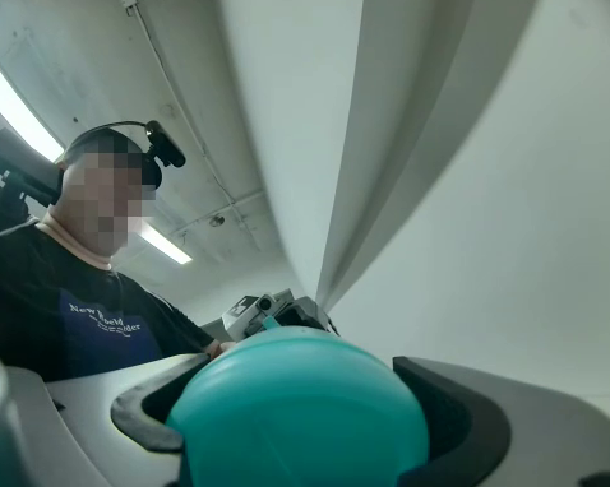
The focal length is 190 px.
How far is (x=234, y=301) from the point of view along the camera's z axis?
3499 millimetres

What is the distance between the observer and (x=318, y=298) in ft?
6.450

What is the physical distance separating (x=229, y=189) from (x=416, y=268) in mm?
2303

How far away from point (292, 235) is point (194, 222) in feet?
6.016

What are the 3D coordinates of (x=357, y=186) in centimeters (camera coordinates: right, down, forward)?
(15.4, -16.7, 55.3)

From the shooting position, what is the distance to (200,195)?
239.9cm

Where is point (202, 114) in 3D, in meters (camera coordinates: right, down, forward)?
(-0.888, -1.172, 1.447)

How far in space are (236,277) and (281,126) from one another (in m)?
3.449

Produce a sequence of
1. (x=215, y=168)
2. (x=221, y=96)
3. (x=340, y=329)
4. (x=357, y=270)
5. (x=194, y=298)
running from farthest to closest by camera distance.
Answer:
(x=194, y=298), (x=340, y=329), (x=215, y=168), (x=221, y=96), (x=357, y=270)

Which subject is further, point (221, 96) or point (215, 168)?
point (215, 168)

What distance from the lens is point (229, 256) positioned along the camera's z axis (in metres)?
3.796

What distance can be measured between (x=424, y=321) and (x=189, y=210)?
2.918 meters

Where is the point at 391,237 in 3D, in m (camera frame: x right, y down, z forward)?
(0.291, -0.023, 0.629)

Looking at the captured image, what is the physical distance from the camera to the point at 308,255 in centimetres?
133.3

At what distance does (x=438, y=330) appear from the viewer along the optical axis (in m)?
0.522

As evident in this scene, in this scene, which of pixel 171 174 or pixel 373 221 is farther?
pixel 171 174

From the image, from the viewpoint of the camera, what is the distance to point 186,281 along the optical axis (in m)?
3.735

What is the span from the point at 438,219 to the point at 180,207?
2858 millimetres

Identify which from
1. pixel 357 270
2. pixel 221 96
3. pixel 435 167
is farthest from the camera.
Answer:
pixel 221 96

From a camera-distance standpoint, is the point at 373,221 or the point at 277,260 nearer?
the point at 373,221

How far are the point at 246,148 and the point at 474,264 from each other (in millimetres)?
2178

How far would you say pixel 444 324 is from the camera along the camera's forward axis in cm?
48.7

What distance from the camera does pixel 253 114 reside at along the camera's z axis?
111.1 centimetres
